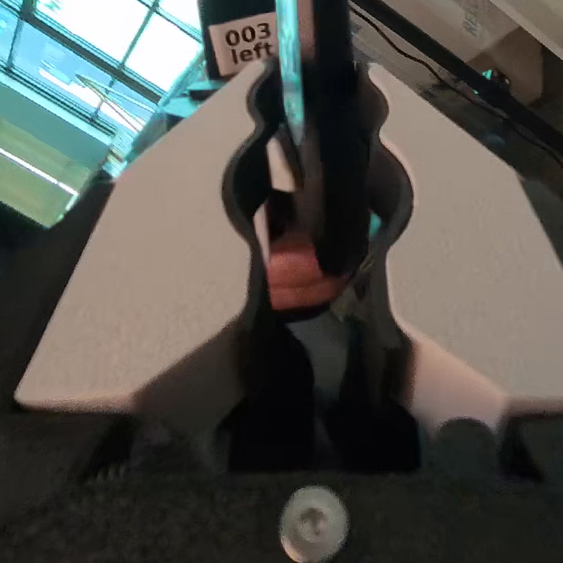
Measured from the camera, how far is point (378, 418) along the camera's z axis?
0.242 meters

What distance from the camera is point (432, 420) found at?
77mm

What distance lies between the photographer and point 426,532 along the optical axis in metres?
0.056

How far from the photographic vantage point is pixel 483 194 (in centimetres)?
8.9

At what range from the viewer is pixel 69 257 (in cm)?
8.5

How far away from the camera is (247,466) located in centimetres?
21.1
